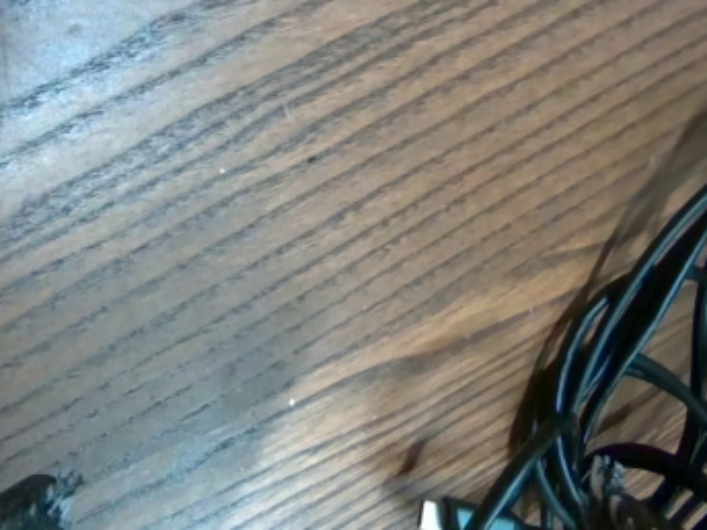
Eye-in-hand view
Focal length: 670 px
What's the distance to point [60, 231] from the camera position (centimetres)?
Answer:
about 12.3 cm
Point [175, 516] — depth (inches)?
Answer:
about 5.9 in
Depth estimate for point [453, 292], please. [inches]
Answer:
about 7.0 in
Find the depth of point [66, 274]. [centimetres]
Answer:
about 12.6 cm
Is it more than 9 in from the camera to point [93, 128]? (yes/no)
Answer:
no
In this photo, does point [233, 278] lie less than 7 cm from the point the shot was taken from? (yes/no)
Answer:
no
